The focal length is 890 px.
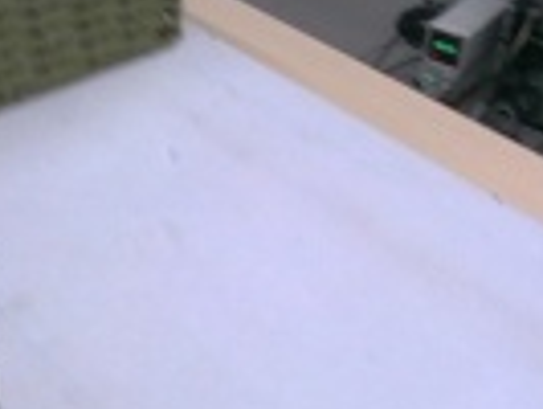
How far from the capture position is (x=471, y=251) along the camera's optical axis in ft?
1.211

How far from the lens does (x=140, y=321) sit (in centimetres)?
32.5

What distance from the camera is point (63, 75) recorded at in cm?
45.2

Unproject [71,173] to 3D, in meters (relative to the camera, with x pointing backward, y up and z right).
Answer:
(-0.396, 0.013, -0.089)

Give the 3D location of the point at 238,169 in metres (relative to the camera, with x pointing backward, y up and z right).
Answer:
(-0.406, 0.015, -0.015)

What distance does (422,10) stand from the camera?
6.999 ft

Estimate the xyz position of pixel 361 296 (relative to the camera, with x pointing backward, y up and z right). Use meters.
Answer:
(-0.343, -0.036, 0.034)

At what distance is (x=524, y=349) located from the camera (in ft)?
1.063

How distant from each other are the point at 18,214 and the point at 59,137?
6.1 cm

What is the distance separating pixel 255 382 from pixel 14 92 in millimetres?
212

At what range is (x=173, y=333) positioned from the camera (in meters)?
0.320

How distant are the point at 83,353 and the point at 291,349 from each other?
7.4cm

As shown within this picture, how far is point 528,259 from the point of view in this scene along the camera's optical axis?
1.202ft

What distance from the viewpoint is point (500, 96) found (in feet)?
5.674

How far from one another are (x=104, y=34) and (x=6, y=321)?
190 mm

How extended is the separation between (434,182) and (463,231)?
0.116 feet

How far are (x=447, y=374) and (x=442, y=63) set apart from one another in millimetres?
1466

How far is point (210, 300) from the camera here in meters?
0.335
